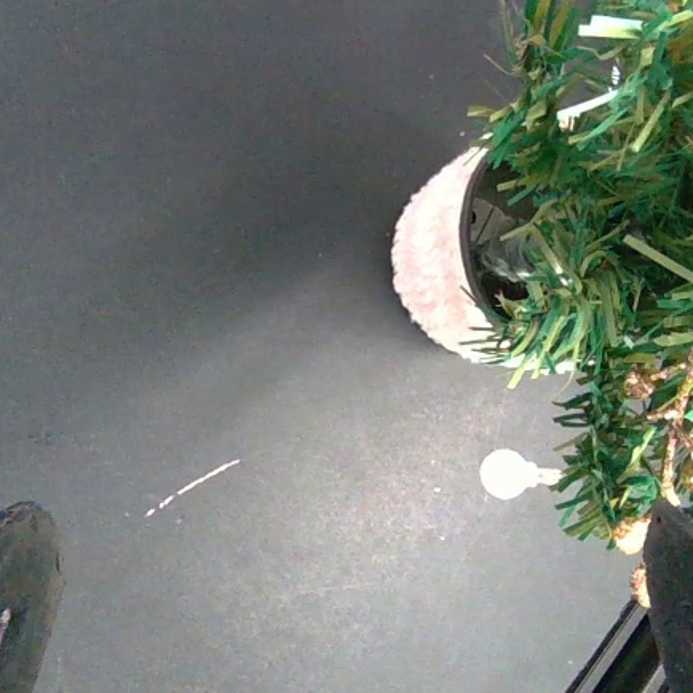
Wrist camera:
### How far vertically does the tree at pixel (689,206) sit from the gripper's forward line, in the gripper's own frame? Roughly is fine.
up 0.04 meters

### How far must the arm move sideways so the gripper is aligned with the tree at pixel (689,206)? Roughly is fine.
right 0.07 meters

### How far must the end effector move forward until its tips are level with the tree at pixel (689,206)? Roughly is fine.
~0.05 meters

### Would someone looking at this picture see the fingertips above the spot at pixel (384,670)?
yes

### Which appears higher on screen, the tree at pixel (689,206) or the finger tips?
the tree at pixel (689,206)

